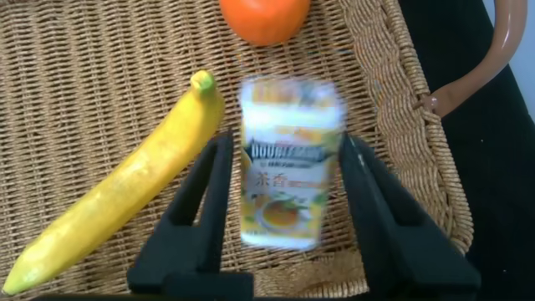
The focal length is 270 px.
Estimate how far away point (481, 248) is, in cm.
22.9
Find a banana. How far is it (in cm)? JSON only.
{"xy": [117, 209], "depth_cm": 18.9}
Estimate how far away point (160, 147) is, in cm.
19.2
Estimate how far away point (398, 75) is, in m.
0.20
